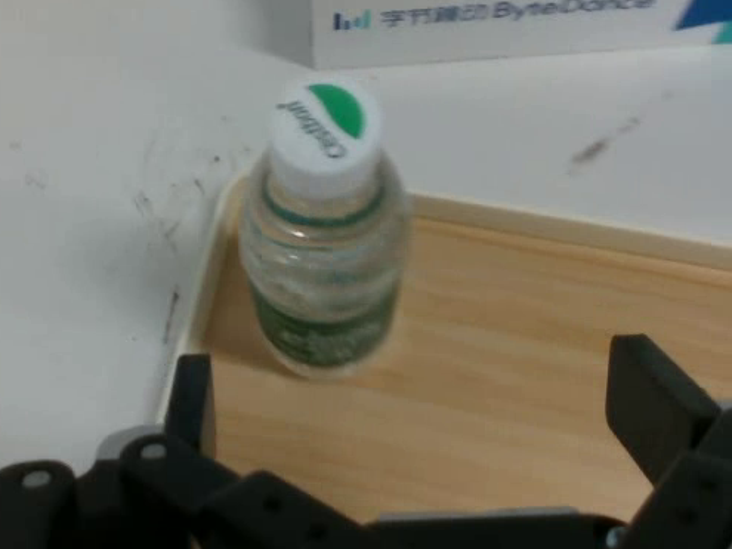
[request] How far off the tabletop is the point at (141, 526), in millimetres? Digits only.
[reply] 268
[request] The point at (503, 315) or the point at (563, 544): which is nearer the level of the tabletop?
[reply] point at (503, 315)
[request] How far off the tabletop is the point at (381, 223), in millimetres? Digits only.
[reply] 148
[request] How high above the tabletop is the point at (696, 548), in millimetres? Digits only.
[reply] 294
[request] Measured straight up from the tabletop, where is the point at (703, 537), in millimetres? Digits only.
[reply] 293
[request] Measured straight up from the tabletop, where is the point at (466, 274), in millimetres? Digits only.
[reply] 0
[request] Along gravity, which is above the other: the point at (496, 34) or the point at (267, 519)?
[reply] point at (267, 519)
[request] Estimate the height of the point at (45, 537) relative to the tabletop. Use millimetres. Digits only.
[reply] 286
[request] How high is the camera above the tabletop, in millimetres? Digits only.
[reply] 404
